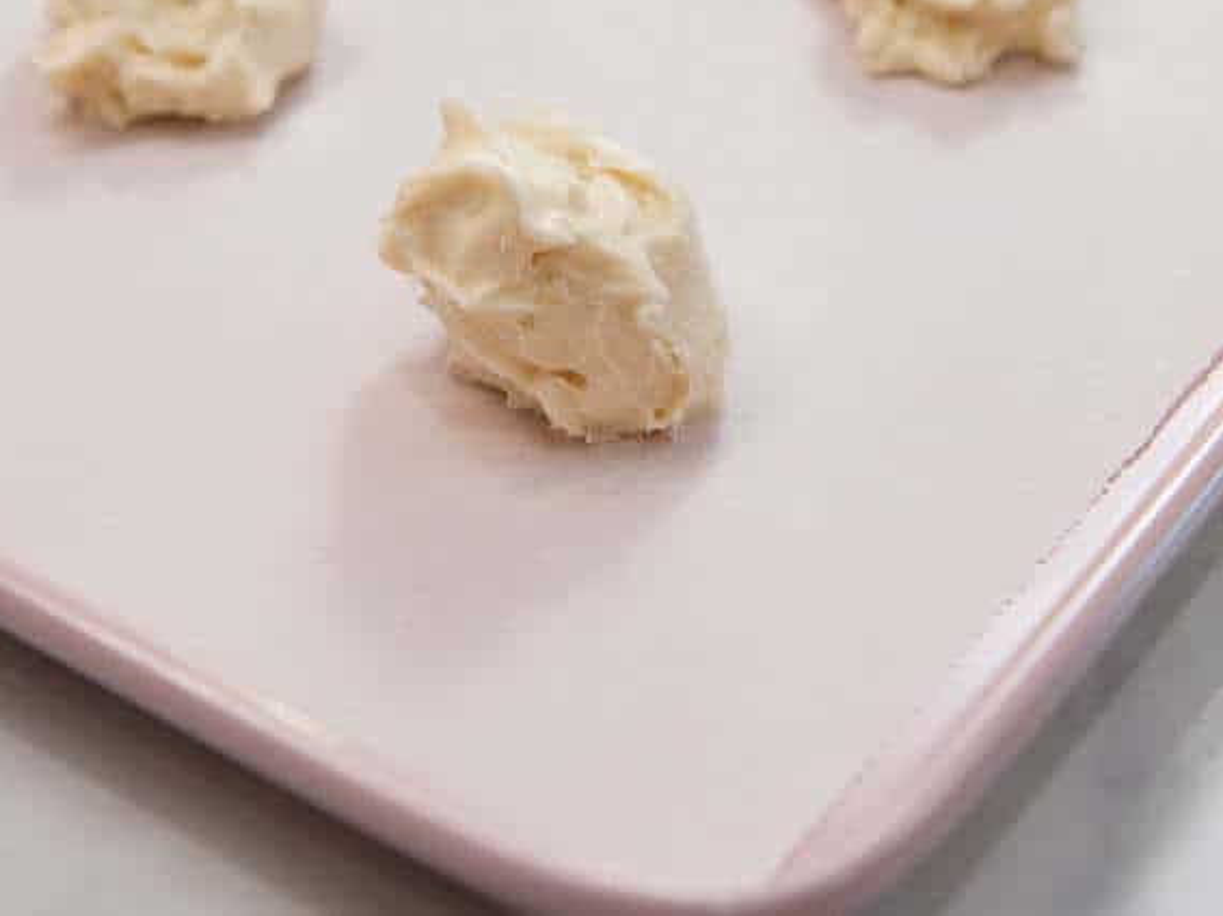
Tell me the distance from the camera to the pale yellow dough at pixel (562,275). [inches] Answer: 18.6 inches
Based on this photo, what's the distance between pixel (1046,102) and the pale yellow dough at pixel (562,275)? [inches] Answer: 4.2 inches
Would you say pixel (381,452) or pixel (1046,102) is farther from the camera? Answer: Pixel (1046,102)
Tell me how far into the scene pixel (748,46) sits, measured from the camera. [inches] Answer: 22.1 inches
